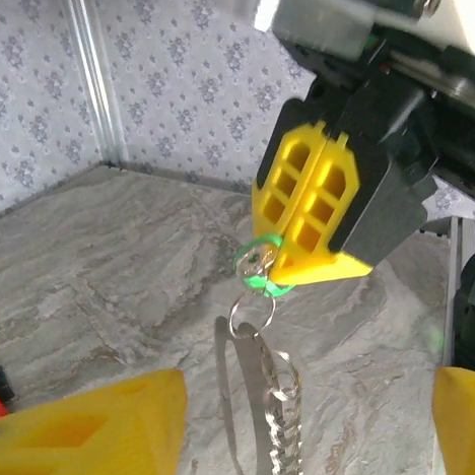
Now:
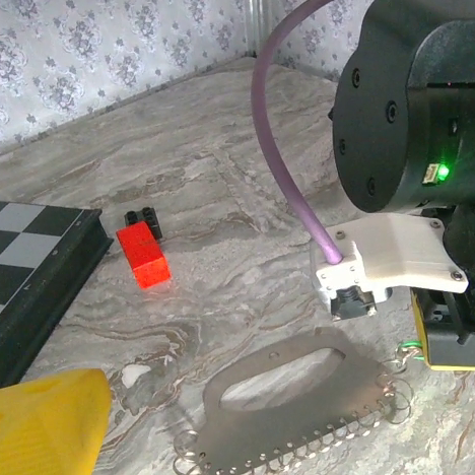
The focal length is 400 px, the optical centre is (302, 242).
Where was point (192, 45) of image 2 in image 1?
[38, 164]
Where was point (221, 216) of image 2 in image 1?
[83, 355]
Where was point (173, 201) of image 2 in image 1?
[25, 349]
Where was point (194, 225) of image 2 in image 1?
[52, 373]
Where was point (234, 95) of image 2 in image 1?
[90, 213]
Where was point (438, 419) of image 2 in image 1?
out of view
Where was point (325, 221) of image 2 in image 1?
[192, 339]
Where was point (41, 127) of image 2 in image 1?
out of view
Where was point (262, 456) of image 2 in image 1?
out of view
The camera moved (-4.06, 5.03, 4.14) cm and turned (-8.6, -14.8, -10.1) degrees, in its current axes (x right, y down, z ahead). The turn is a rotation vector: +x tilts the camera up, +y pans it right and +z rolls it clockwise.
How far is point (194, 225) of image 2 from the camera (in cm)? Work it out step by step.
Same point in image 1: (52, 373)
Lens distortion: small
Corrected for the turn = (52, 373) rotated by (8.6, 14.8, 10.1) degrees = (172, 268)
Shift in y = 268 - 225 = 43 px
Pixels from centre = 268 - 242 = 26 px
Depth = (focal length × move down - pixels from centre × move ahead) / shift = (400 × 5.03 - 26 × 4.14) / 43 = (2012 - 107.64) / 43 = 1904.36 / 43 = 44.3 cm
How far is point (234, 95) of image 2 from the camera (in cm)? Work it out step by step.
Same point in image 1: (90, 213)
Lens distortion: small
Corrected for the turn = (90, 213) rotated by (8.6, 14.8, 10.1) degrees = (217, 131)
Shift in y = 131 - 95 = 36 px
Pixels from centre = 131 - 242 = -111 px
Depth = (focal length × move down - pixels from centre × move ahead) / shift = (400 × 5.03 - (-111) × 4.14) / 36 = (2012 - (-459.54)) / 36 = 2471.54 / 36 = 68.7 cm
